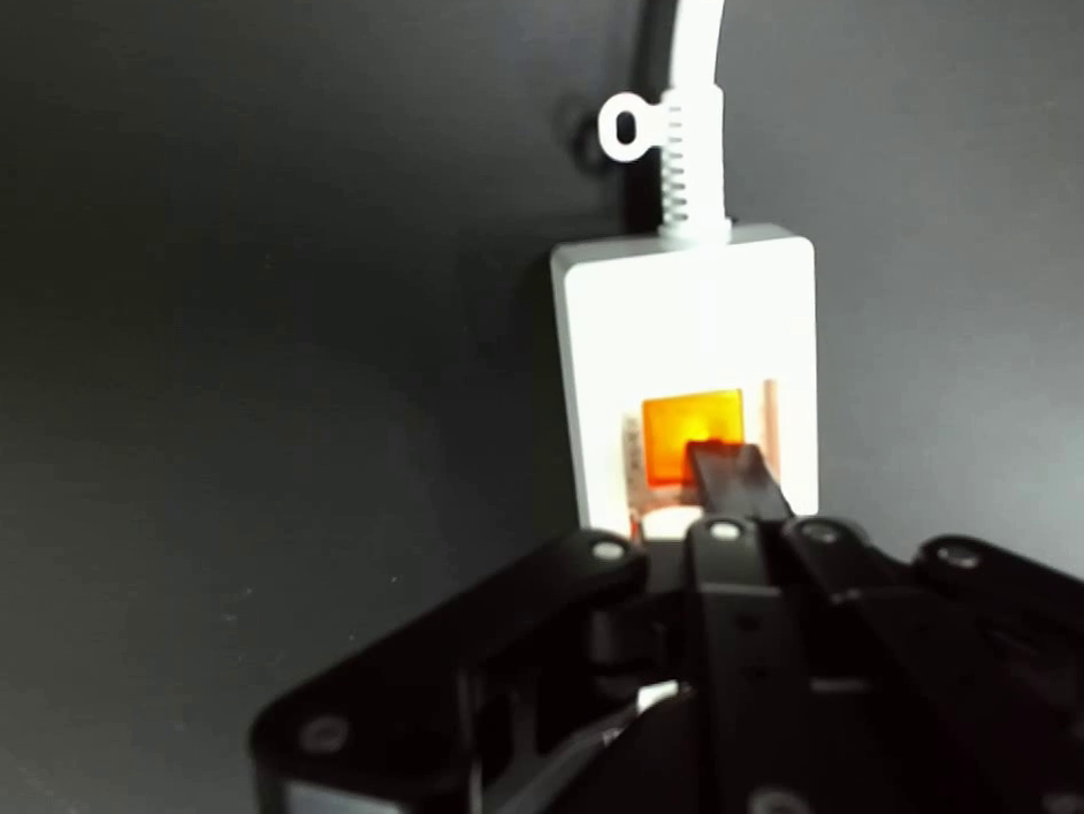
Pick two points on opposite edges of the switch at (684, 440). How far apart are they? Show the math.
Physical size ≈ 2.0 cm
Edges: (644, 445), (743, 434)
Size in the image = √((743 − 644)² + (445 − 434)²) = 100 px
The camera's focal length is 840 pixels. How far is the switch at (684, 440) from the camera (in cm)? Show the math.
Distance from the camera = focal length × physical size ÷ size in the image = 840 × 2.0 ÷ 100 = 16.8 cm
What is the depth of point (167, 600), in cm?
20.9
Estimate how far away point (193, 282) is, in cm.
18.7
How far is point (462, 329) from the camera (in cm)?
19.5
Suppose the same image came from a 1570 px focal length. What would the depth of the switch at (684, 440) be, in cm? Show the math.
Distance from the camera = focal length × physical size ÷ size in the image = 1570 × 2.0 ÷ 100 = 31.4 cm
